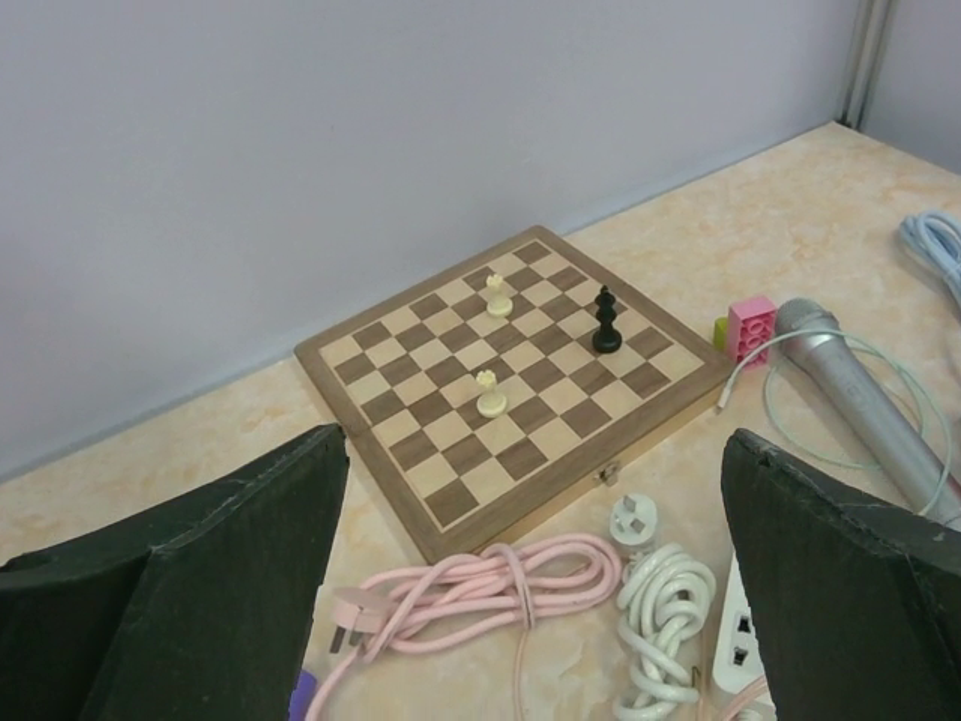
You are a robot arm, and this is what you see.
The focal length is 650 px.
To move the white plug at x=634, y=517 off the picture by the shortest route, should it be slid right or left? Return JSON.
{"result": "right"}

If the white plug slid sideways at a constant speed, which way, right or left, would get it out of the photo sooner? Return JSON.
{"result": "right"}

